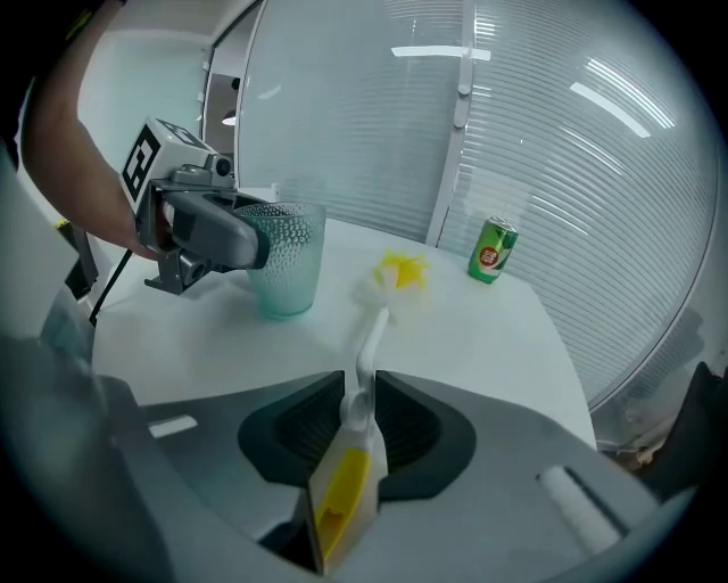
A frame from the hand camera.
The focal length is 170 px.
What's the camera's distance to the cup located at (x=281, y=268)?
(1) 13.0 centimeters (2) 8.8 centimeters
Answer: 1
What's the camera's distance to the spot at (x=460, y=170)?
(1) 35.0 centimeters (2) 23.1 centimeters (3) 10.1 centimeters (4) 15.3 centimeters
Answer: 1
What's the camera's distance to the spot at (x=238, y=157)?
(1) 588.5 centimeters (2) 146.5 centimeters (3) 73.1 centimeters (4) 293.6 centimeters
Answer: 3
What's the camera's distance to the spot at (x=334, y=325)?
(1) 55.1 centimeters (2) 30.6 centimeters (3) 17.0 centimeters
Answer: 3
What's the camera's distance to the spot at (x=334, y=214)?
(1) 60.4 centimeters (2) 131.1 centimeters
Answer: 1
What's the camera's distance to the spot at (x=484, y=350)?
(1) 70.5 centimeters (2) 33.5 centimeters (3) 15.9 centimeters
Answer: 3
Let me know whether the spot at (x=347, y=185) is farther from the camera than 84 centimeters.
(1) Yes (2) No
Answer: 2
